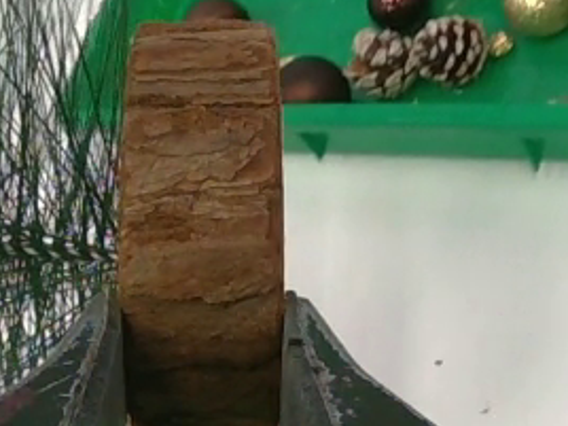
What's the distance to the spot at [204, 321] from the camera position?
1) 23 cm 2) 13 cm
2

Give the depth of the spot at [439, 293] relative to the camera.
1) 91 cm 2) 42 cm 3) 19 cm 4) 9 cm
2

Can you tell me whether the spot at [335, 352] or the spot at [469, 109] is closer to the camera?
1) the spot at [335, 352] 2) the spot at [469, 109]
1

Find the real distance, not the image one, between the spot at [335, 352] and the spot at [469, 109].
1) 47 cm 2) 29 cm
2

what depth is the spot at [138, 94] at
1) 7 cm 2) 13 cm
2

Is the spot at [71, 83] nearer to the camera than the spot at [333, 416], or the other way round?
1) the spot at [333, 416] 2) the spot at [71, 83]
1

